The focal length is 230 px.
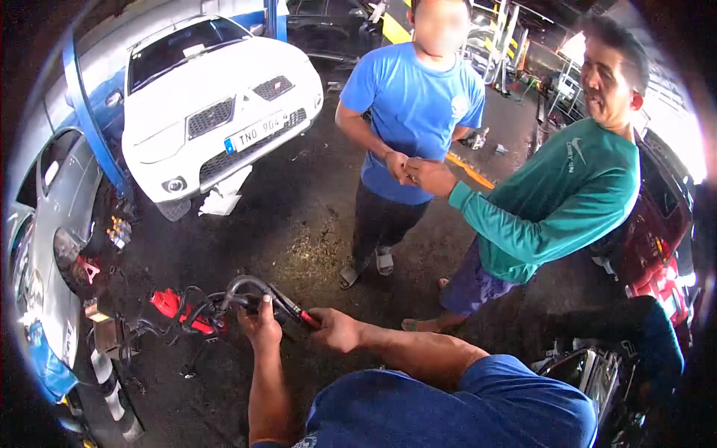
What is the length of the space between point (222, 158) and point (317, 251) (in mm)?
918

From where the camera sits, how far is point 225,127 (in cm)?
109.6

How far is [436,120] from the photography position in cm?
65.3

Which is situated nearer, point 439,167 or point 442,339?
point 442,339

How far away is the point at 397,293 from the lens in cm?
158.9

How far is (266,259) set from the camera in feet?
5.115

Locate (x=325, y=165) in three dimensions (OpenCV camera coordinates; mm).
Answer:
(-347, -705, 2260)

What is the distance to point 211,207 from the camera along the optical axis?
1.757m

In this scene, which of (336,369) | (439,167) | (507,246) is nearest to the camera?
(336,369)

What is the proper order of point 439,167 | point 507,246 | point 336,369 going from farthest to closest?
point 439,167 → point 507,246 → point 336,369

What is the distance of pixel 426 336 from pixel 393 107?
648 mm

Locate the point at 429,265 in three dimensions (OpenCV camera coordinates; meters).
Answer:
(0.519, 0.233, 1.657)

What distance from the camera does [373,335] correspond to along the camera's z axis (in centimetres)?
35.8

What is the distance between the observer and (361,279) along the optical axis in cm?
156.6

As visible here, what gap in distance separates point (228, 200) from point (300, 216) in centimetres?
73.0

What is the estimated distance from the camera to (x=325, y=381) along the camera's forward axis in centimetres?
33.7

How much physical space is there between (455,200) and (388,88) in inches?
15.50

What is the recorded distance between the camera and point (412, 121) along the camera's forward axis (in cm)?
66.4

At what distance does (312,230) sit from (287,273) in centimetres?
40.3

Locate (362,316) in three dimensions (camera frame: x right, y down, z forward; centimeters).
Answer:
(1.5, 56.1, 150.4)

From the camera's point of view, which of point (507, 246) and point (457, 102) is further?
point (457, 102)

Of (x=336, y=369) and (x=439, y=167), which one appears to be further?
(x=439, y=167)

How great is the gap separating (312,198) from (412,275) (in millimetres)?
1039
